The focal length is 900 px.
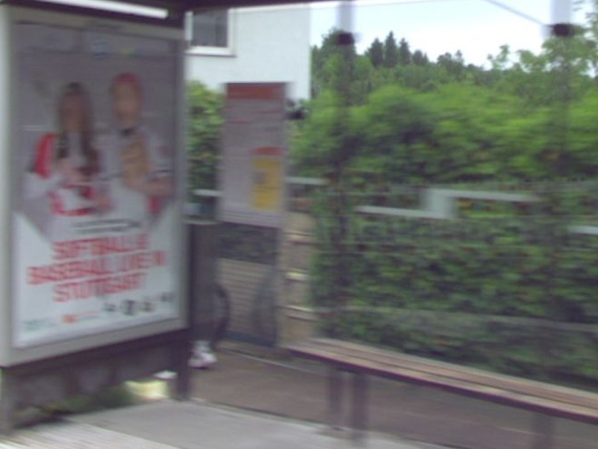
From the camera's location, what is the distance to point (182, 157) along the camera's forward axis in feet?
18.4

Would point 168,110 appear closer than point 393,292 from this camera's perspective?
Yes

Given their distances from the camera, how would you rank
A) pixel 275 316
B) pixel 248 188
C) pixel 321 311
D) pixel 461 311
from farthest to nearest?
pixel 275 316, pixel 321 311, pixel 461 311, pixel 248 188

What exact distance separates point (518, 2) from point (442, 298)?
10.1 ft

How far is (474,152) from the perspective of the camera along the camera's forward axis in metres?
6.62

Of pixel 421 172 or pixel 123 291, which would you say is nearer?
pixel 123 291

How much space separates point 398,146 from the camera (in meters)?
6.90

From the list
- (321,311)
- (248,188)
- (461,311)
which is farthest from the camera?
(321,311)

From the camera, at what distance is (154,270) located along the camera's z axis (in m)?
5.64

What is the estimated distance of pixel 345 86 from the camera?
4936mm

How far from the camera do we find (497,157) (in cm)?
658

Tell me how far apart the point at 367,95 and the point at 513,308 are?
6.50ft

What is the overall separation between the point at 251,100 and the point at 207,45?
0.55 m

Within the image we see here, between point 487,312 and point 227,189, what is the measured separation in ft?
7.70

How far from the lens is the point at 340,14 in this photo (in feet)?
16.1

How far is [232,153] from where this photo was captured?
5481 millimetres

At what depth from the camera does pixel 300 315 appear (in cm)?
801

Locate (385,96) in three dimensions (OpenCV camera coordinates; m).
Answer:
(0.66, -0.94, 6.80)

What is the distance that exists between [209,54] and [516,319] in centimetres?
285

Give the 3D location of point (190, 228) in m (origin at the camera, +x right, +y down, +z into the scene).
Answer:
(-0.69, 0.03, 5.81)

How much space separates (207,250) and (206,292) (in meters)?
0.29

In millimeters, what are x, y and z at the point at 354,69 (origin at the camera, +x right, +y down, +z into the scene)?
(315, -841, 4999)

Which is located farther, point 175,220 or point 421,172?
point 421,172
